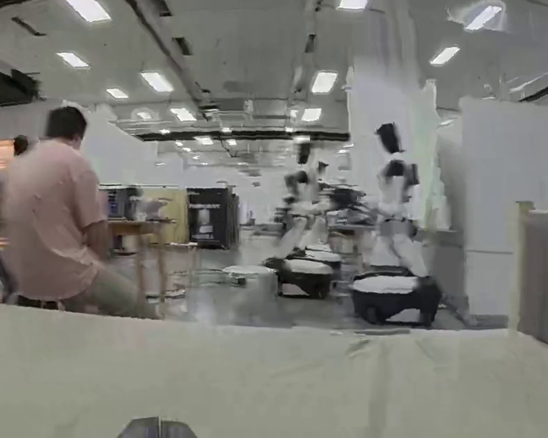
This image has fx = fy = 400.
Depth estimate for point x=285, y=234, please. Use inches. 158.4 inches
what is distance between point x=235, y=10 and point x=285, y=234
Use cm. 478.0 centimeters
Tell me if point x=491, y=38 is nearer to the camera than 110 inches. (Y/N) N
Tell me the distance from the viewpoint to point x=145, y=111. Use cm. 793.6 centimeters
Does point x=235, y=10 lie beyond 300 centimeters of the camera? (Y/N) Y
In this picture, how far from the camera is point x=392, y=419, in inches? 21.9 inches
